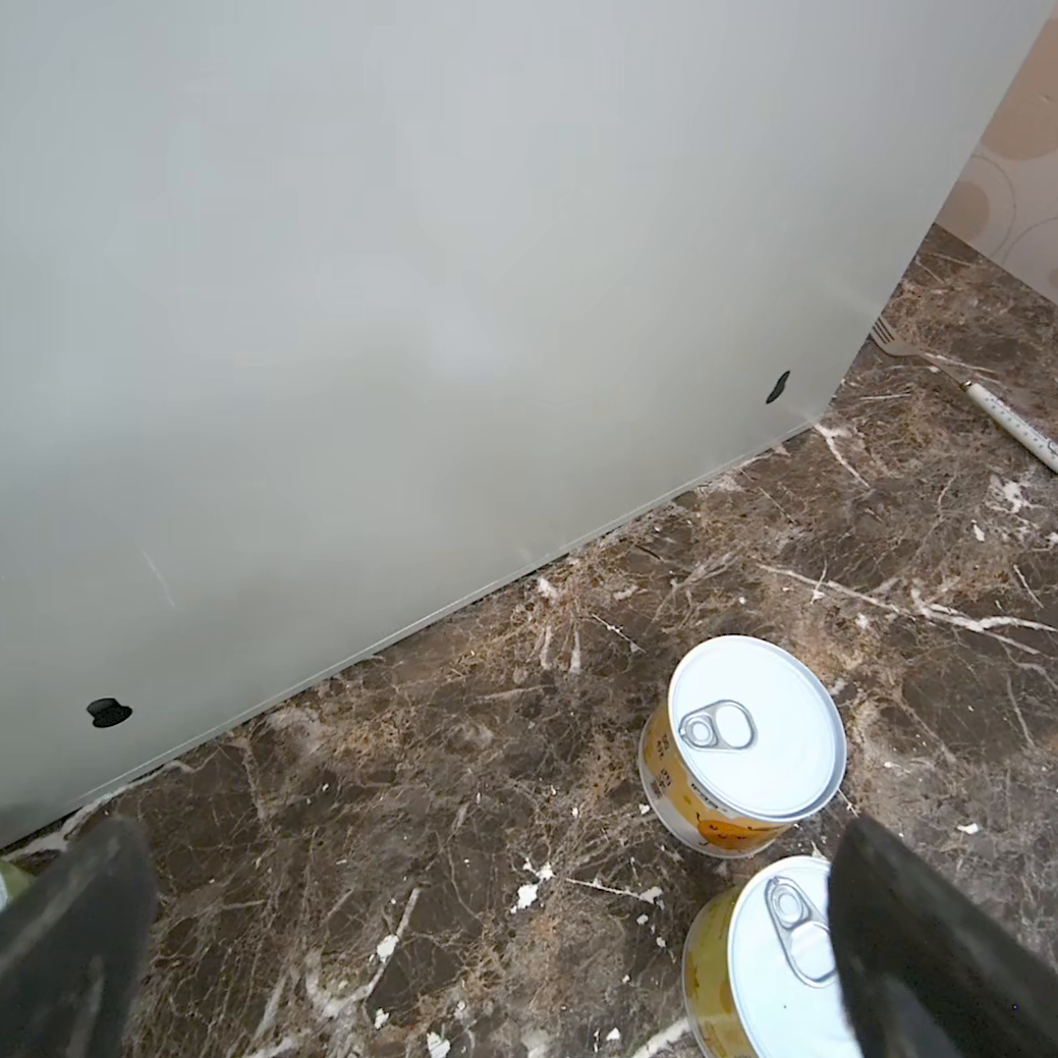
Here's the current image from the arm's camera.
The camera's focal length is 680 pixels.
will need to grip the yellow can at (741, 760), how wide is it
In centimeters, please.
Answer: 9.2 centimeters
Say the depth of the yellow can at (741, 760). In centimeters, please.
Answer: 28.6 centimeters
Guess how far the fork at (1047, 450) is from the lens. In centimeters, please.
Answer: 46.2 centimeters
